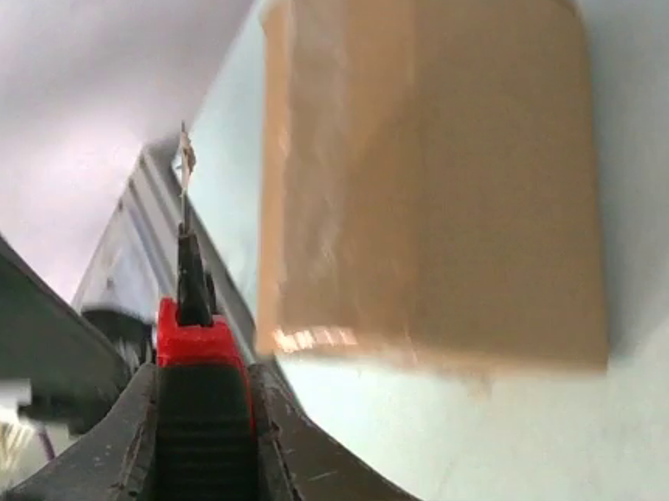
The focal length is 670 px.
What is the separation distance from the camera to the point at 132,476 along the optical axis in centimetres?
8.0

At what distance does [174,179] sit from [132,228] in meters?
0.081

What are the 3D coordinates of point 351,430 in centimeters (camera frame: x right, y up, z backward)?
(0.9, -11.0, -41.0)

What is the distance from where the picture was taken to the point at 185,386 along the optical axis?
10.2cm

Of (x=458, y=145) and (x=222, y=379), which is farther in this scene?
(x=458, y=145)

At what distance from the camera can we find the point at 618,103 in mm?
335

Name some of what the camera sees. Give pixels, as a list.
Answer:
- thin blade (183, 200)

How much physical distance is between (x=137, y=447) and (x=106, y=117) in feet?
2.086

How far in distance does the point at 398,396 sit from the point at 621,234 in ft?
0.474

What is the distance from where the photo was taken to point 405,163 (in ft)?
0.837

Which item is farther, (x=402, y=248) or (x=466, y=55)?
(x=466, y=55)

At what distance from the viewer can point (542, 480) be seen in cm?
32.1

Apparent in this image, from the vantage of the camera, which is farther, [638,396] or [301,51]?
[638,396]

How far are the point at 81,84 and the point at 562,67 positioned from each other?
474 mm

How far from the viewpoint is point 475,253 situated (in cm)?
26.6

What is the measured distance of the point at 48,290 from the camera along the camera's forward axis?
0.717 feet

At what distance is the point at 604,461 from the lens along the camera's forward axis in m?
0.303

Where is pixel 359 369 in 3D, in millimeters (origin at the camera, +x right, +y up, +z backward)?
(14, -74, -416)
